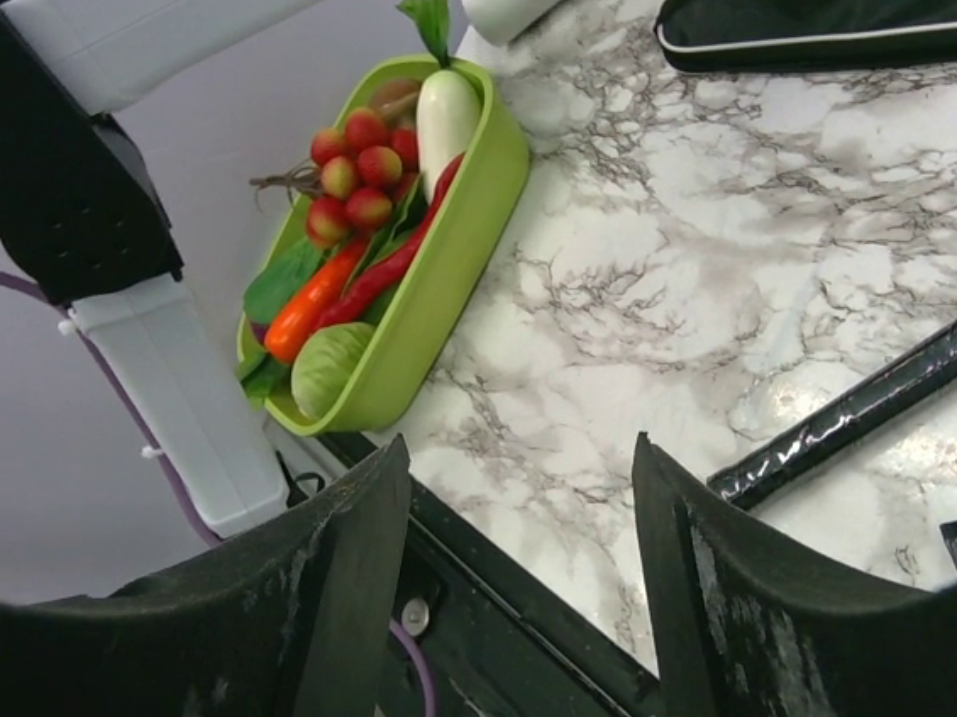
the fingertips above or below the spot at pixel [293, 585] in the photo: above
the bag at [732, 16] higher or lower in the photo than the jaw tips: higher
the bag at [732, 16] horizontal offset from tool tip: right by 139 mm
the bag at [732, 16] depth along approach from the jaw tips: 407 mm
